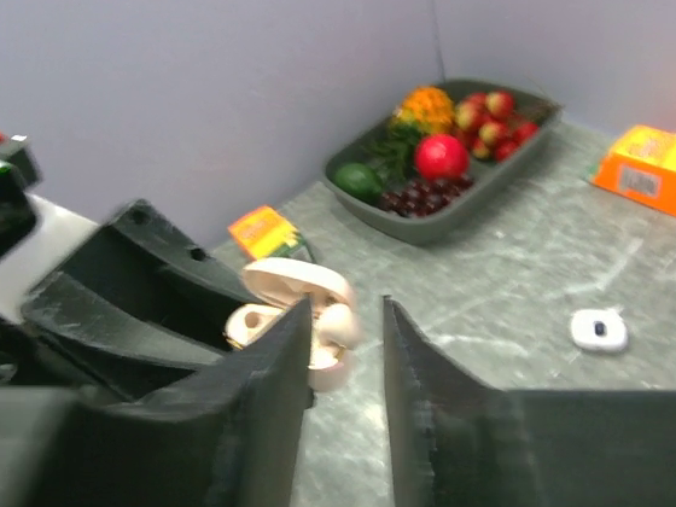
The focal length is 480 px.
Between the point at <373, 306> and the point at <277, 126>, the one that lies farther from the camera is the point at <277, 126>.
Relative to the camera, the point at <414, 344> sits at a depth of 4.1 inches.
The actual distance between the point at <277, 126> and the point at <414, 344> is close to 28.7 inches.
The picture puts the point at <326, 423> at a depth of 20.4 inches.
The depth at the point at <664, 114> is 25.1 inches.
The point at <664, 114> and the point at <373, 306> are 19.3 inches apart.
